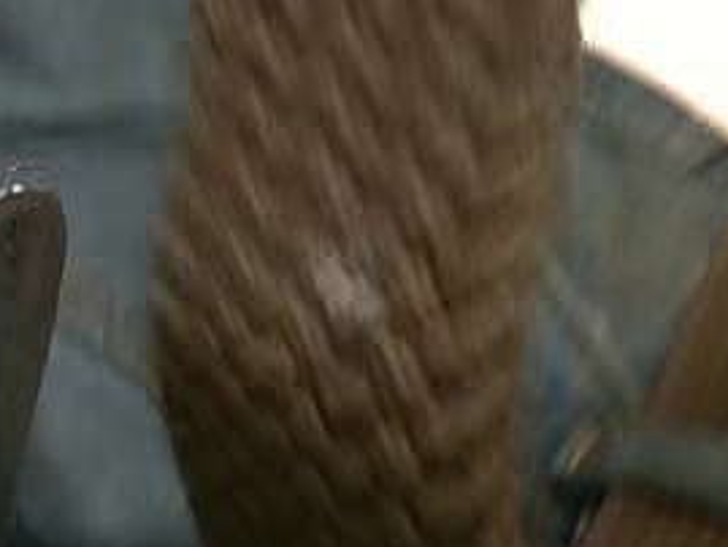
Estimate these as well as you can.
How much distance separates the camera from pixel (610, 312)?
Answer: Depth: 22.0 centimetres.
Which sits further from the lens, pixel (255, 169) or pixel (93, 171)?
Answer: It would be pixel (93, 171).
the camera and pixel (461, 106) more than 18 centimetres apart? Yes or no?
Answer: No
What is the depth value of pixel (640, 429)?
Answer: Somewhere near 18.3 centimetres.
